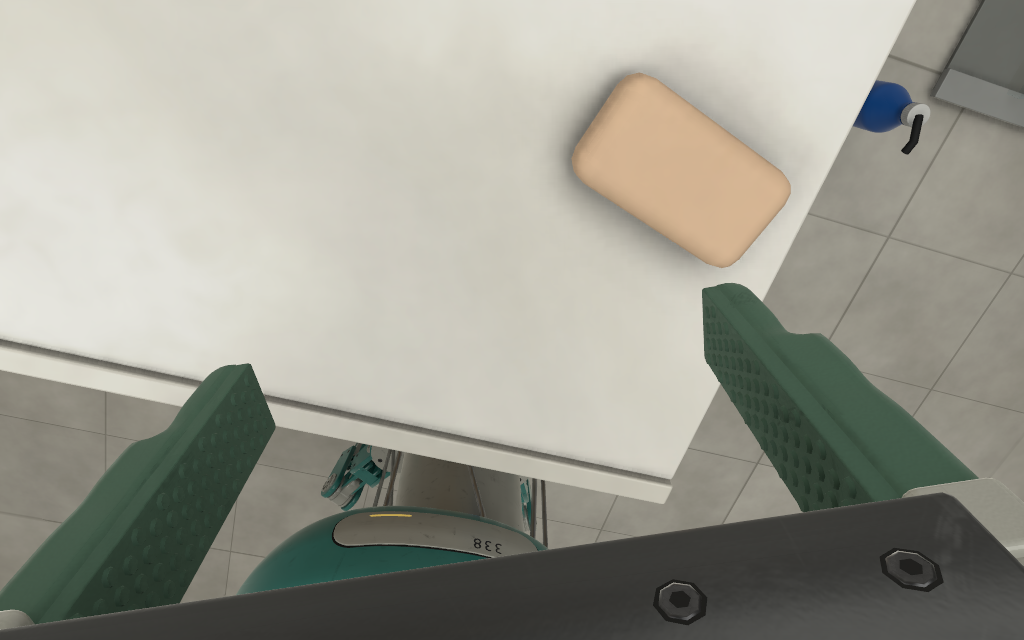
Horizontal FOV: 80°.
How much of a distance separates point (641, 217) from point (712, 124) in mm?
46

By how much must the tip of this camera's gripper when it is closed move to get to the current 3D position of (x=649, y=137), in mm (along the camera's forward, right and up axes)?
(93, 63, 83)

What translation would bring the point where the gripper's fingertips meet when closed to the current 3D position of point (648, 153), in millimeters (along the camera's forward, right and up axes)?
(96, 64, 78)

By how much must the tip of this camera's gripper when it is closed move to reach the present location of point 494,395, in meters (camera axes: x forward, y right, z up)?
(0.178, -0.001, -0.031)

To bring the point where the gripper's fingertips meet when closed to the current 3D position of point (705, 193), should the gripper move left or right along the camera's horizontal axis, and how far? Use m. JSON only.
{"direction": "right", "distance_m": 0.089}

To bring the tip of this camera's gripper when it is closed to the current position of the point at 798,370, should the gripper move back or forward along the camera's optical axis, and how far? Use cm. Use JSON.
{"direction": "back", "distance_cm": 4.6}

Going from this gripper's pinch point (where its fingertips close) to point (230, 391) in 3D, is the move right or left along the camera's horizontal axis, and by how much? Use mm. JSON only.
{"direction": "left", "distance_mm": 56}

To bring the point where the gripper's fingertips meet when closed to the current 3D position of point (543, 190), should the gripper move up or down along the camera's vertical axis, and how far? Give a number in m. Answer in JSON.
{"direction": "up", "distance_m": 0.070}

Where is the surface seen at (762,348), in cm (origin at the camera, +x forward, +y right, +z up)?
(11.6, 4.8, -0.5)

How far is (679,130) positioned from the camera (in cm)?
24.4

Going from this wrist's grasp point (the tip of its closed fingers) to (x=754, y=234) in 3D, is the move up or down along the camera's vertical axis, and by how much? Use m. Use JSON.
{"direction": "up", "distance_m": 0.047}

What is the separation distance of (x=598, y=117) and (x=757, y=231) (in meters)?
0.085

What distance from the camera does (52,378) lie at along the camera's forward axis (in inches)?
12.18

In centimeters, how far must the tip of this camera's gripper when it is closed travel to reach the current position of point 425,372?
17.5

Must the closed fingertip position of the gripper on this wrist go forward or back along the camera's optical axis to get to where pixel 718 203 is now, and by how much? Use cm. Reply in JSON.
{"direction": "forward", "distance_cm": 10.6}

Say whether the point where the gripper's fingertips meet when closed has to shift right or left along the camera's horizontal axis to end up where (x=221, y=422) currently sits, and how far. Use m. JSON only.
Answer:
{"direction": "left", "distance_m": 0.055}

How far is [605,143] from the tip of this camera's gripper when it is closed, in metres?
0.133

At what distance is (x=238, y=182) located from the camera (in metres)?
0.274

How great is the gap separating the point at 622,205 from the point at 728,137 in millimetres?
50

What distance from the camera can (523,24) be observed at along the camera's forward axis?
0.250 meters
